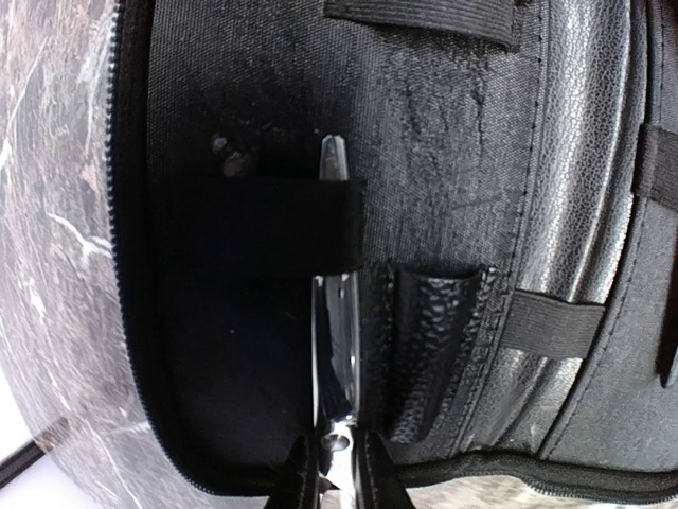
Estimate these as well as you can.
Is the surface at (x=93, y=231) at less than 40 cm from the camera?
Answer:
Yes.
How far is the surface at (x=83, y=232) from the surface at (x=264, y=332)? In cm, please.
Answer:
13.7 cm.
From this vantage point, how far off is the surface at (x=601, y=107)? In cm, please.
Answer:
6.5 cm.
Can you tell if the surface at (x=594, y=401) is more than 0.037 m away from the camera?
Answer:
Yes.
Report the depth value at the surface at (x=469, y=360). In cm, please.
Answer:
9.6 cm.
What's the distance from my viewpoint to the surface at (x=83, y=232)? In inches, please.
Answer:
6.5 in.
